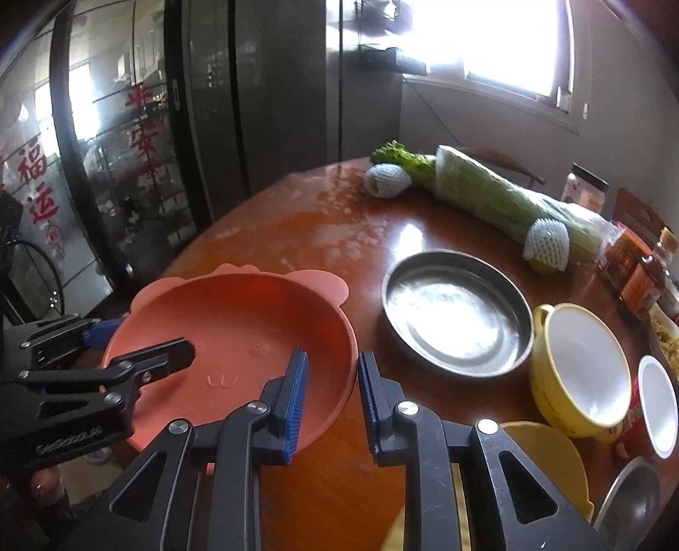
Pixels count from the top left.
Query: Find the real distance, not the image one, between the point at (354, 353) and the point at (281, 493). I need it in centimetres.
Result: 9.7
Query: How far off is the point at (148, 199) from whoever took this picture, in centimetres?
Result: 119.6
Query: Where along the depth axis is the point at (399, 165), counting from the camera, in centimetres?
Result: 37.3
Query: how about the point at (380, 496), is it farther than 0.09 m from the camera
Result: yes
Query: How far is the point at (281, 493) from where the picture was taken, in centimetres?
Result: 11.6
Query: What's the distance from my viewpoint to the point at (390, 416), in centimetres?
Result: 7.9
